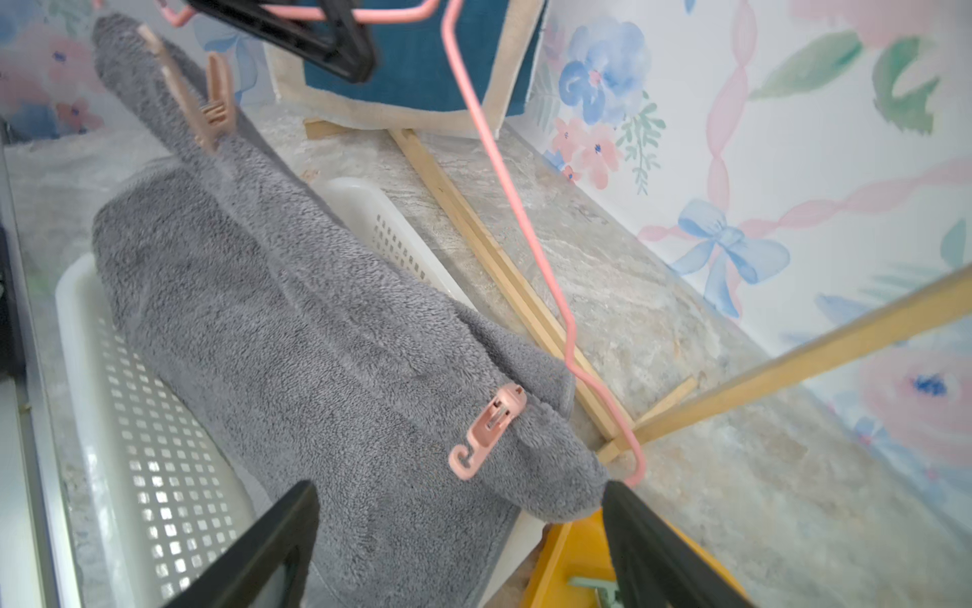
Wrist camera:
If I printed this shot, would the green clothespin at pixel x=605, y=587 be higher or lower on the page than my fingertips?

Lower

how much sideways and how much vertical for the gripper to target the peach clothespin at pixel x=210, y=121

14.2 cm left, then 8.8 cm up

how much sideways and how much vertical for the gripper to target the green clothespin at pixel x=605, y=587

12.0 cm right, then 24.7 cm down

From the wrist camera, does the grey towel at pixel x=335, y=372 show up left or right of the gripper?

Left

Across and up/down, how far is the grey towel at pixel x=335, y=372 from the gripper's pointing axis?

9.1 cm left, then 5.7 cm down

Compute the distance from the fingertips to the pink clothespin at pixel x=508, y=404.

Roughly 7.4 cm

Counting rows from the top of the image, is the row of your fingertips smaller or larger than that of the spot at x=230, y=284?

Larger

